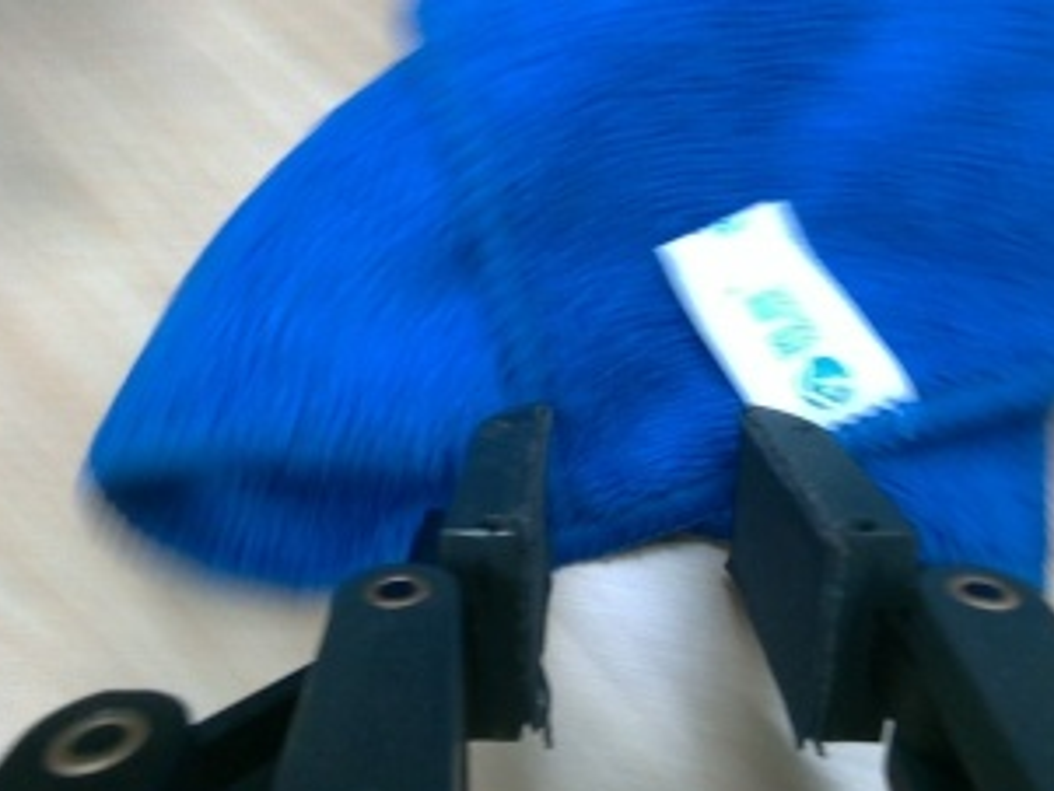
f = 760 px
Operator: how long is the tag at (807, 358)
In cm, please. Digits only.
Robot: 3.1
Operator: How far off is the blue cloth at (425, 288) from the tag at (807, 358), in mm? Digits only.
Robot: 50
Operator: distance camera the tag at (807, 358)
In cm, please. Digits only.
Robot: 9.6
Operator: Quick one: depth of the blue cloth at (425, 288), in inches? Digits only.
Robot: 3.9
